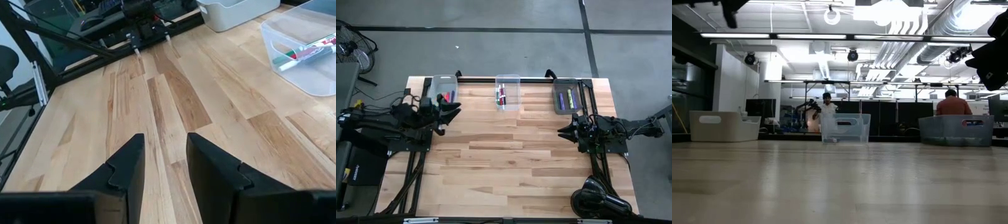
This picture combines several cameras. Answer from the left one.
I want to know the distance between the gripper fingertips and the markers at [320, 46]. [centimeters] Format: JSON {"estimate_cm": 40.3}
